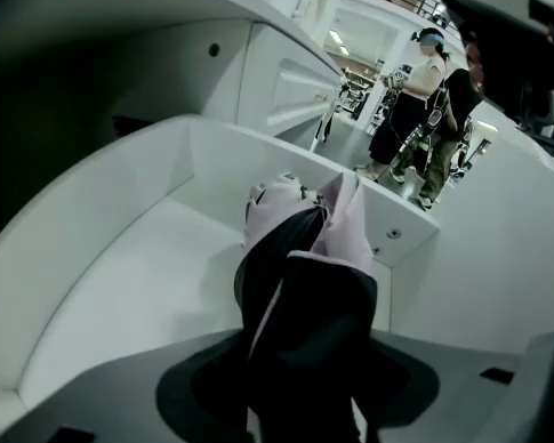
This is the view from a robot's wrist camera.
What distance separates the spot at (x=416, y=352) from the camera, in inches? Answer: 2.0 inches
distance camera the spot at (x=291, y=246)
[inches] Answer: 3.5 inches
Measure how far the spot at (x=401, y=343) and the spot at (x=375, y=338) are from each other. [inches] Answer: 0.6 inches
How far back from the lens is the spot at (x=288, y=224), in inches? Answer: 3.7 inches
